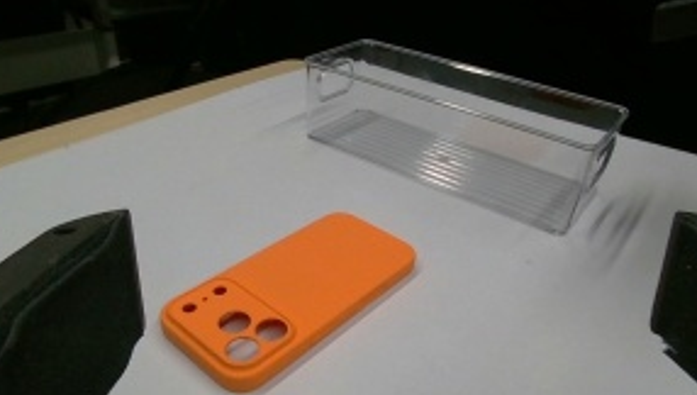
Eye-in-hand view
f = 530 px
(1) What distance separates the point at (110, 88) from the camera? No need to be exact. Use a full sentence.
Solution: Looking through the camera, the point at (110, 88) is about 1.73 meters away.
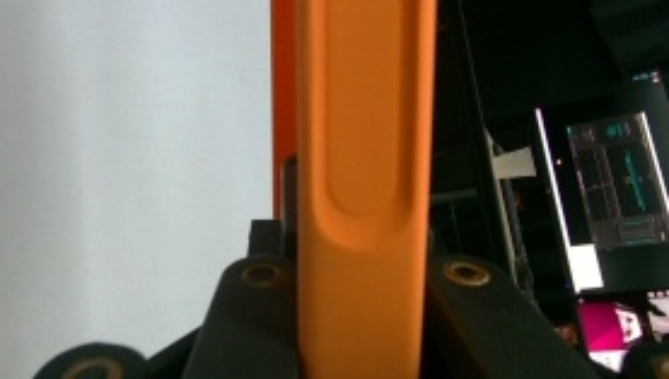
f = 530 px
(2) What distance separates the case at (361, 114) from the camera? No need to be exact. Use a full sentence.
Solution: Looking through the camera, the case at (361, 114) is about 0.05 meters away.
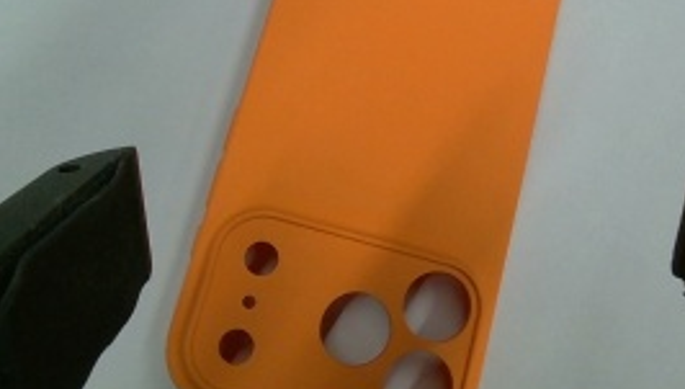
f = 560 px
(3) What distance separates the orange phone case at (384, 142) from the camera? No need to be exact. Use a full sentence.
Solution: Looking through the camera, the orange phone case at (384, 142) is about 0.14 meters away.
